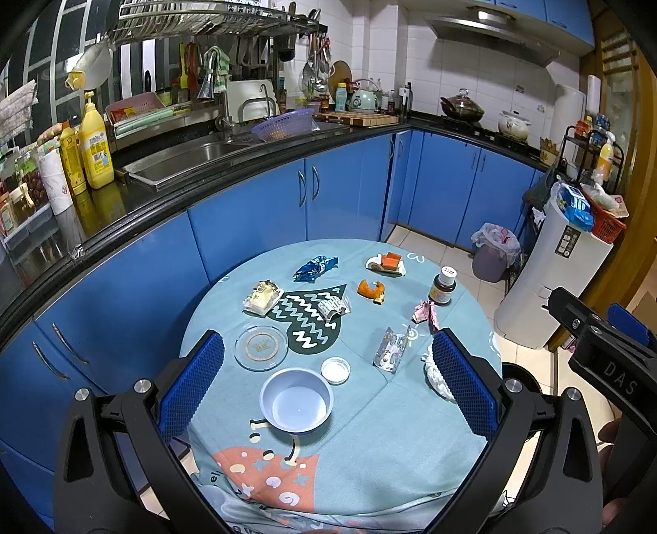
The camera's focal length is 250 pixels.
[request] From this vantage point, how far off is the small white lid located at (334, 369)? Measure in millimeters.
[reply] 345 mm.
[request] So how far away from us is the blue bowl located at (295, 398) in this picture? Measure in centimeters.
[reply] 29.7 cm.
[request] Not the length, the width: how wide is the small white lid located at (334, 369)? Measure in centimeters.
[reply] 4.3 cm.
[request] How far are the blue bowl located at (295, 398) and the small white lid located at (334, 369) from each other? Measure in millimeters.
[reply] 74 mm.
